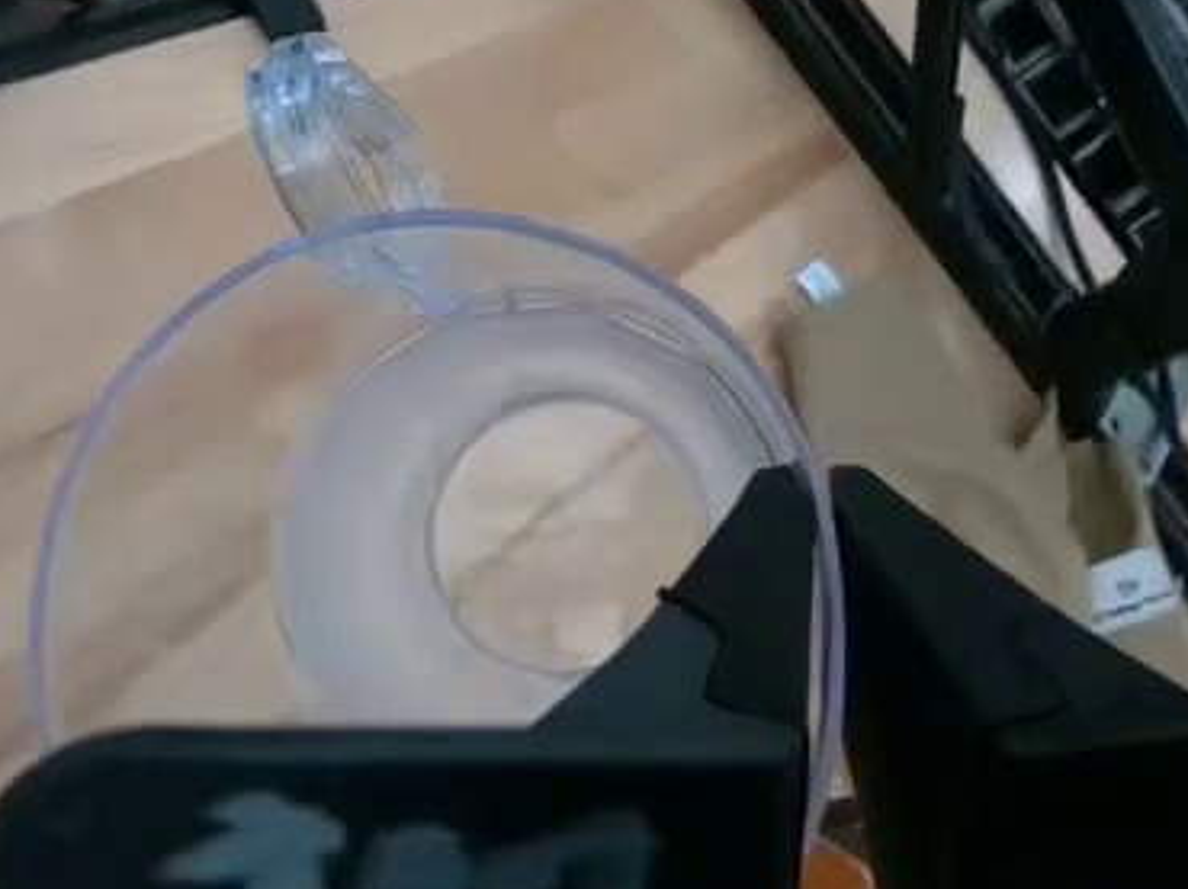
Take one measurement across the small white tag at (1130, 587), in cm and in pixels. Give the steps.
True size ≈ 4.1 cm
Opposite edges: (1094, 600), (1170, 575)
Size in the image = √((1170 - 1094)² + (600 - 575)²) = 80 px
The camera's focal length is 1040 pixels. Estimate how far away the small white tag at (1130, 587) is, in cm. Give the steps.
Depth = focal length × true size / size in the image = 1040 × 4.1 / 80 = 53.3 cm
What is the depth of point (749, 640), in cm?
6.7
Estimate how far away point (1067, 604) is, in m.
0.516
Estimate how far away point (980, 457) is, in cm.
53.1
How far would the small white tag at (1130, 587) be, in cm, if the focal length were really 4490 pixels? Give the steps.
Depth = focal length × true size / size in the image = 4490 × 4.1 / 80 = 230.1 cm
